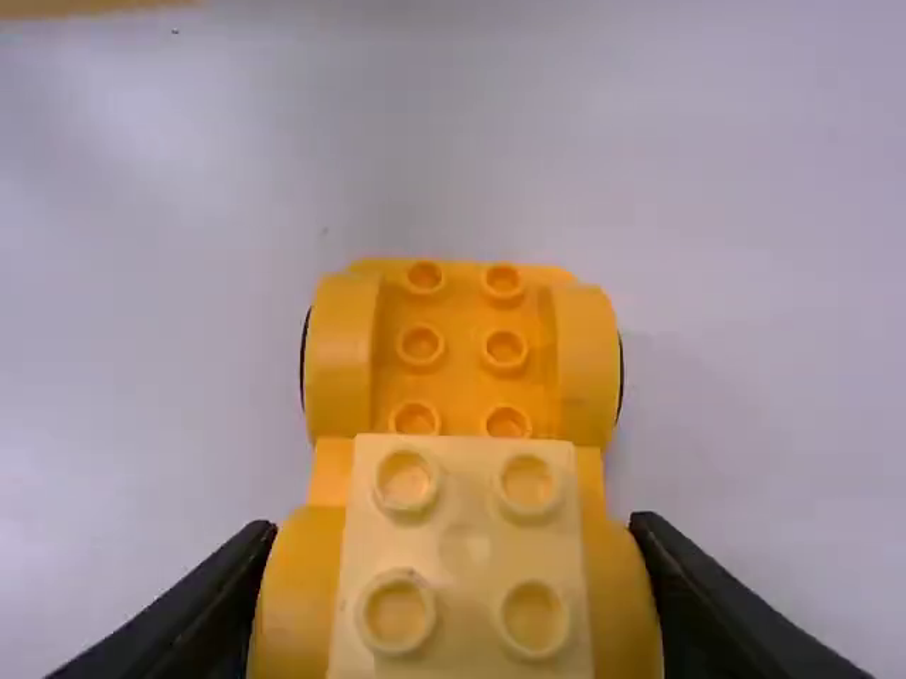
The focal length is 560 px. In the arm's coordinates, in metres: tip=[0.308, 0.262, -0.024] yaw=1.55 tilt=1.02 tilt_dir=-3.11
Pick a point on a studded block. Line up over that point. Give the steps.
Studded block: pixel (462, 567)
Spot straight below the gripper: (458, 549)
Gap right in the image ≈ 0.002 m
Gap up in the image ≈ -0.008 m
Image right, in the arm's axes = (cos(yaw), sin(yaw)) = (cos(1.55), sin(1.55)) = (0.021, 1.000)
Image up, in the arm's axes = (-sin(yaw), cos(yaw)) = (-1.000, 0.021)
Move = gap right × image right + gap up × image up = 0.002 × (0.021, 1.000) + (-0.008) × (-1.000, 0.021) = (0.008, 0.002) m
Goal = tip + move = (0.308, 0.262) + (0.008, 0.002) = (0.316, 0.264) m
Length of the move = √(0.008² + 0.002²) = 0.008 m
Lined up to begin with (within 0.02 m)? 0.008 < 0.02, so yes
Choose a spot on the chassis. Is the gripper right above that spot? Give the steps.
Chassis: pixel (465, 313)
Spot straight below the gripper: (458, 549)
Gap right in the image ≈ 0.003 m
Gap up in the image ≈ 0.038 m
Image right, in the arm's axes = (cos(yaw), sin(yaw)) = (cos(1.55), sin(1.55)) = (0.021, 1.000)
Image up, in the arm's axes = (-sin(yaw), cos(yaw)) = (-1.000, 0.021)
Move = gap right × image right + gap up × image up = 0.003 × (0.021, 1.000) + 0.038 × (-1.000, 0.021) = (-0.038, 0.004) m
Goal = tip + move = (0.308, 0.262) + (-0.038, 0.004) = (0.270, 0.266) m
Length of the move = √((-0.038)² + 0.004²) = 0.038 m
Lined up (within 0.02 m)? 0.038 ≥ 0.02, so no
